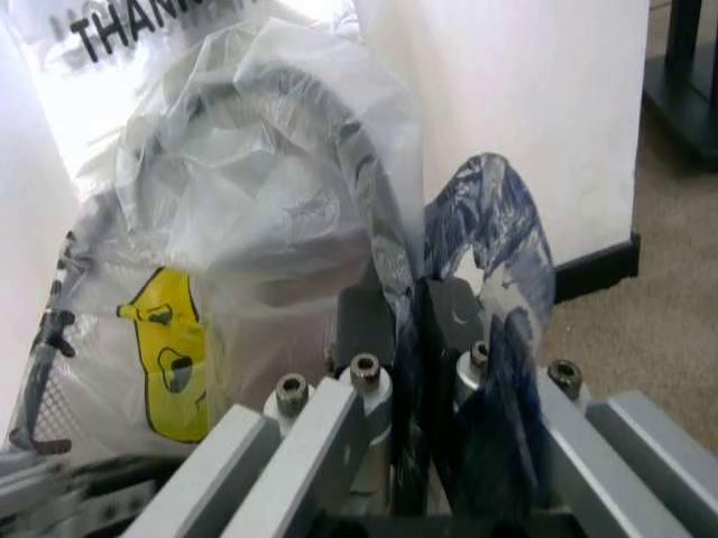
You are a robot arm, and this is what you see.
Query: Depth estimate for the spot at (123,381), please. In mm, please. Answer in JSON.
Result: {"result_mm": 185}
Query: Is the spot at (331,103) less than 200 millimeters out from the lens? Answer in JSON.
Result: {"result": true}
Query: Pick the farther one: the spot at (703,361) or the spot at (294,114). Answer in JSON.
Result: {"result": "spot at (703,361)"}
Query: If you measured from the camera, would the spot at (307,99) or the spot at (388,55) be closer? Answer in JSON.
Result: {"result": "spot at (307,99)"}
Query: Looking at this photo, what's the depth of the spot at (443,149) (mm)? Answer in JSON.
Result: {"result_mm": 472}
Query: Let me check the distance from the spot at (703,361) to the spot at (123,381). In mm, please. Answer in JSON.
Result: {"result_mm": 601}
